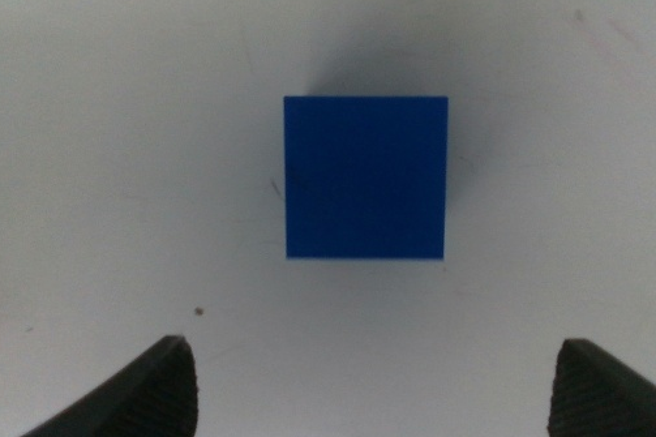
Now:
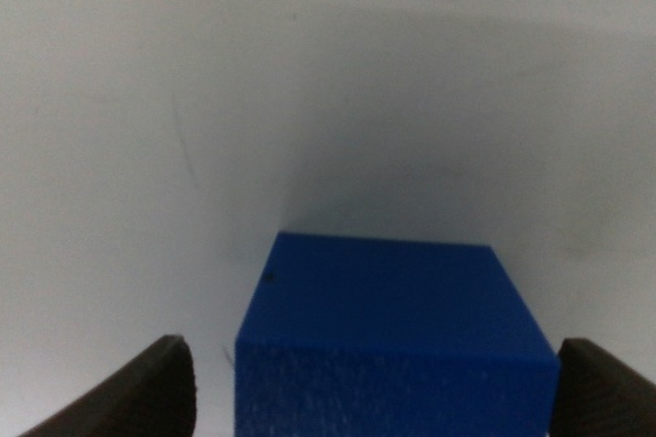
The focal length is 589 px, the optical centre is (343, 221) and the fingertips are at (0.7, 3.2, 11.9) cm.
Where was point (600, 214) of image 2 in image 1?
[498, 73]
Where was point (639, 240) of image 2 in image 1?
[525, 89]
